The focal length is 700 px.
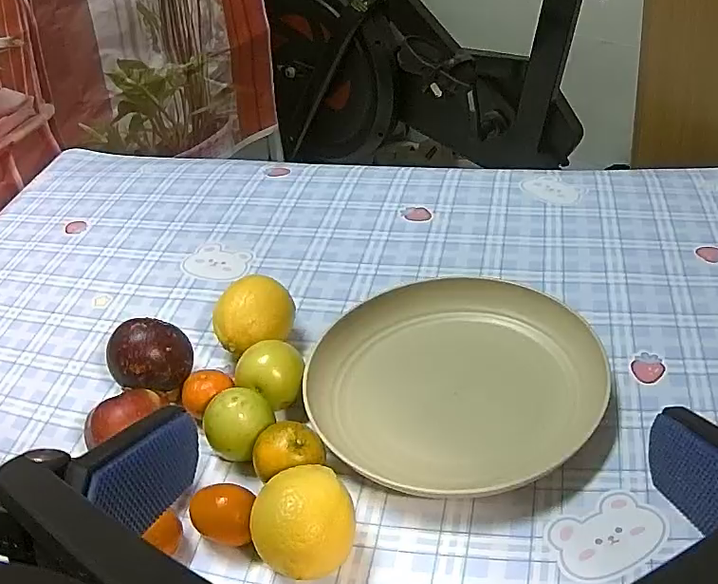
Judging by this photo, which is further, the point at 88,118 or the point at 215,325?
the point at 88,118

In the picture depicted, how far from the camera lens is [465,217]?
639 millimetres

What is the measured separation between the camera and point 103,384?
51.2 centimetres

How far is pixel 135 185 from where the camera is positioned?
759 mm

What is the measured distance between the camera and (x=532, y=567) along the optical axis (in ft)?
1.176

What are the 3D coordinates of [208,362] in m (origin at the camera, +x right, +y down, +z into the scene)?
(-0.114, 0.054, 0.524)

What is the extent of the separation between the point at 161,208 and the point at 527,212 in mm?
370

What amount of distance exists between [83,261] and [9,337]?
0.378 feet

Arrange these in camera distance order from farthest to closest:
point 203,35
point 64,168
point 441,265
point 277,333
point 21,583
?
point 203,35
point 64,168
point 441,265
point 277,333
point 21,583

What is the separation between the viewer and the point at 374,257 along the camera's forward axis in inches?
23.82

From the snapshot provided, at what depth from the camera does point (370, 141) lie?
154.2 centimetres

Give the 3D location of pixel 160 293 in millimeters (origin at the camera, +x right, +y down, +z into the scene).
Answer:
(-171, 3, 594)

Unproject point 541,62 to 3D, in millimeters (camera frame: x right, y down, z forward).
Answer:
(318, -402, 1165)

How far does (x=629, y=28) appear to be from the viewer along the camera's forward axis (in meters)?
1.308

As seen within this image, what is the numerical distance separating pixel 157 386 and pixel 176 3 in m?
1.008

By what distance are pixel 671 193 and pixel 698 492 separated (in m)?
0.602

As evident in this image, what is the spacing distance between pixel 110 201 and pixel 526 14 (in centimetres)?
108.0

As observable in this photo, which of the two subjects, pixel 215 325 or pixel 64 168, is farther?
pixel 64 168

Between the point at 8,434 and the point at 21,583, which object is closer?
the point at 21,583

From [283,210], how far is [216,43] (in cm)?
80.6

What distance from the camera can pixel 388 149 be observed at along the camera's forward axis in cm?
160.5

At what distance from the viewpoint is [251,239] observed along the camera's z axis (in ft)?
2.124

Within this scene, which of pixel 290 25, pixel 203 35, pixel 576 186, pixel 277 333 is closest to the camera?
pixel 277 333
